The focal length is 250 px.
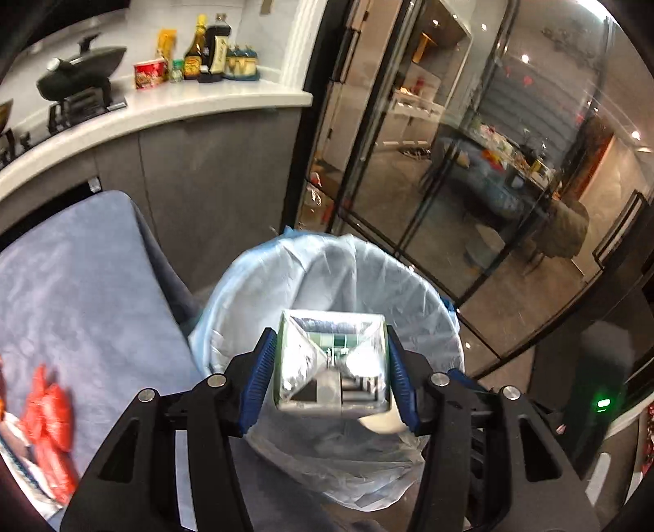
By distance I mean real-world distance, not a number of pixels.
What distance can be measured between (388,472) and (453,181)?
0.623m

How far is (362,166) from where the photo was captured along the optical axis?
0.736 metres

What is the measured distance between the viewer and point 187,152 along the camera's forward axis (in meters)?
0.527

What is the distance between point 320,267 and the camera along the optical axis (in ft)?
0.917

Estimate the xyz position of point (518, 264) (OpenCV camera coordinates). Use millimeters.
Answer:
(477, -3, 496)

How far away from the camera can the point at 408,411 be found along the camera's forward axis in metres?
0.067

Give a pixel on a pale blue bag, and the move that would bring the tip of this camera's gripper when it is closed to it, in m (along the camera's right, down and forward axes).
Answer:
[286, 282], offset (-0.043, -0.017, 0.134)

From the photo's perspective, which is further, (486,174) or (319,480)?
(486,174)

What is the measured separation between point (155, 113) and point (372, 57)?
0.619m

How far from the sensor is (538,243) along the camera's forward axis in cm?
43.9

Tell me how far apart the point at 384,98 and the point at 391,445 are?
2.407ft

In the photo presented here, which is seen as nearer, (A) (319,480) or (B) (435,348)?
(A) (319,480)

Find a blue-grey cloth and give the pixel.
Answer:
[74, 278]

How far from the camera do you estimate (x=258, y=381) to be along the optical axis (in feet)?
0.269

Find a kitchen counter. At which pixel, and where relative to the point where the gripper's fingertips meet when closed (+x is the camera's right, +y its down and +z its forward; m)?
(164,111), offset (-0.367, -0.381, 0.264)

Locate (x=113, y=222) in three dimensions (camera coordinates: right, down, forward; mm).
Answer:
(-272, -55, 230)

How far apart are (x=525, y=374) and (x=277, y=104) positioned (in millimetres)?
1697

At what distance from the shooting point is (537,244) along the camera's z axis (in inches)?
17.39

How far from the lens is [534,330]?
19.56 inches
